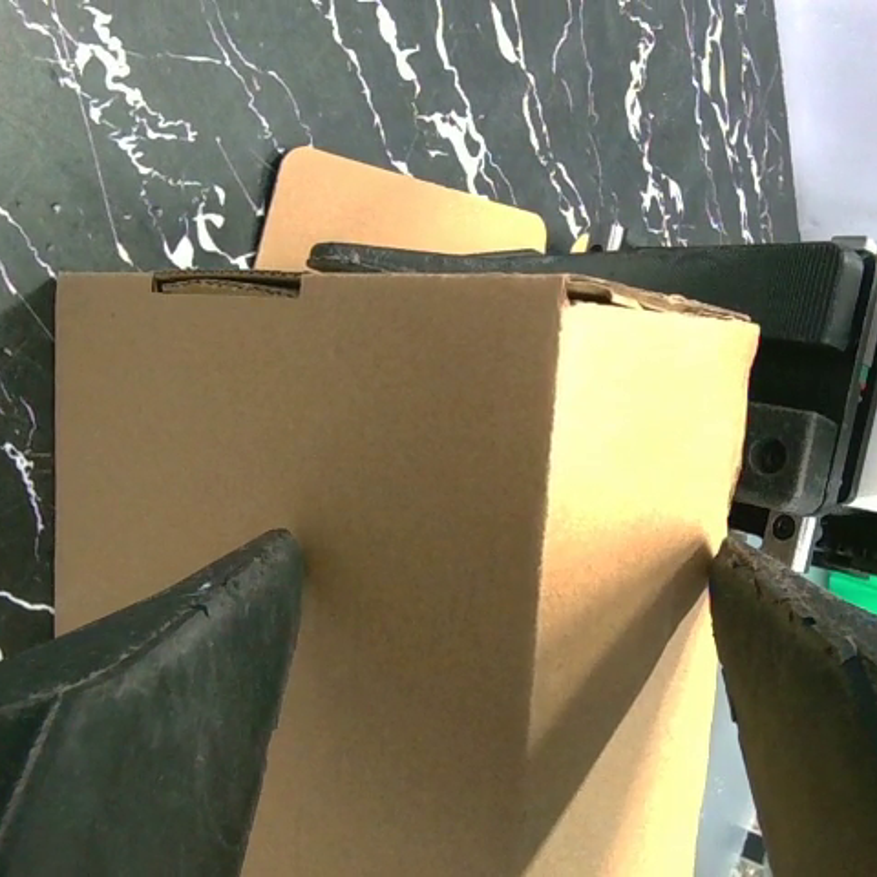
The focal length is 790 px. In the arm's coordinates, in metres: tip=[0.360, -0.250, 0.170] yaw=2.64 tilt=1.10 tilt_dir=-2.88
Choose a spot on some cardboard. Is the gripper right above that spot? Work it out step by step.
Cardboard: at (477, 428)
Going straight down, the gripper lands at: (501, 539)
Offset right in the image: about -0.029 m
Offset up in the image: about 0.028 m
Image right, in the arm's axes = (cos(yaw), sin(yaw)) = (cos(2.64), sin(2.64)) = (-0.877, 0.481)
Image up, in the arm's axes = (-sin(yaw), cos(yaw)) = (-0.481, -0.877)
Move = offset right * image right + offset up * image up = -0.029 * (-0.877, 0.481) + 0.028 * (-0.481, -0.877) = (0.012, -0.039) m
New position = tip + move = (0.360, -0.250) + (0.012, -0.039) = (0.372, -0.289) m
Distance to move = sqrt(0.012^2 + (-0.039)^2) = 0.041 m
Lined up (within 0.02 m)? 0.041 >= 0.02, so no
